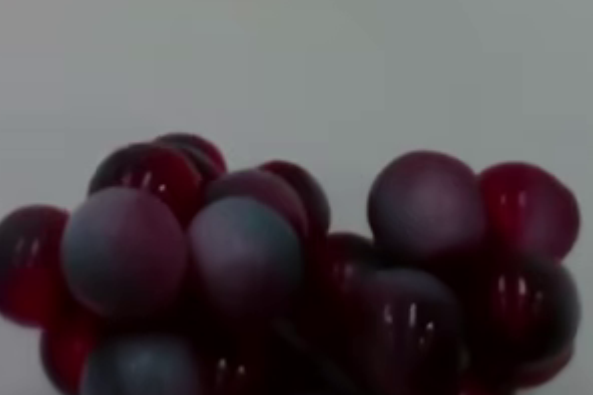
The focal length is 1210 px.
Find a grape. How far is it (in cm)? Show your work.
Position in the image: (423, 199)
Endpoints: (370, 218), (479, 192)
Size in pixels = √((479 - 370)² + (218 - 192)²) = 112 px
Actual size ≈ 1.8 cm
Depth = focal length · actual size / size in pixels = 1210 · 1.8 / 112 = 19.4 cm
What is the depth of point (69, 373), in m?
0.188
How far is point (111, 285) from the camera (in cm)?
17.5
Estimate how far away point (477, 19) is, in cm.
32.5
